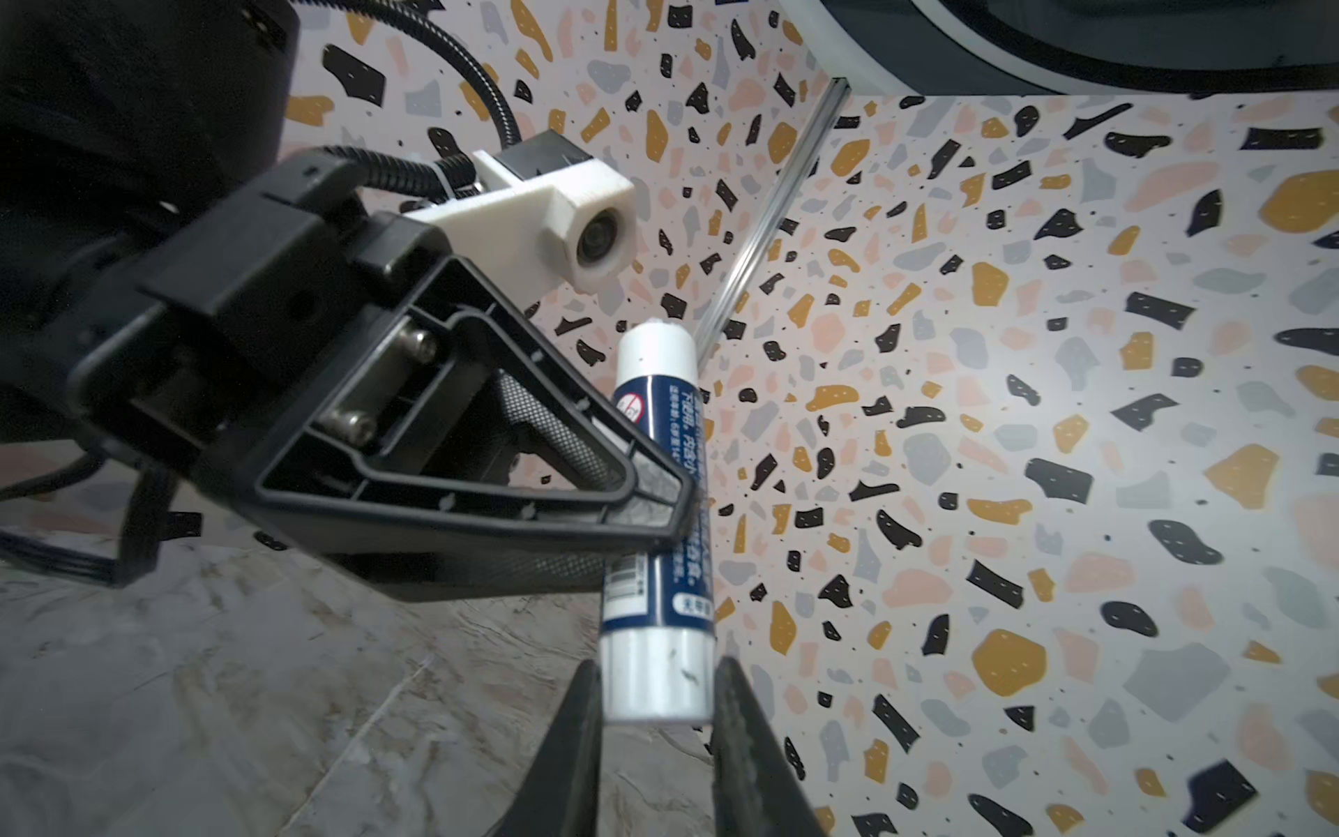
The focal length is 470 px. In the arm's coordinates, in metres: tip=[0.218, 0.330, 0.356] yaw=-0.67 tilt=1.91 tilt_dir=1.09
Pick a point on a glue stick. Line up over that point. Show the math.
Glue stick: pixel (656, 637)
Going straight down, the gripper lands at: (653, 682)
Offset right in the picture ≈ -0.004 m
Offset up in the picture ≈ -0.003 m
Picture right, in the arm's axes = (cos(yaw), sin(yaw)) = (cos(-0.67), sin(-0.67)) = (0.784, -0.621)
Picture up, in the arm's axes = (-sin(yaw), cos(yaw)) = (0.621, 0.784)
Move = offset right * picture right + offset up * picture up = -0.004 * (0.784, -0.621) + (-0.003) * (0.621, 0.784) = (-0.005, 0.000) m
Target = tip + move = (0.218, 0.330) + (-0.005, 0.000) = (0.213, 0.330) m
Length of the move = sqrt((-0.005)^2 + 0.000^2) = 0.005 m
Lined up before moving (within 0.02 m)? 0.005 < 0.02, so yes
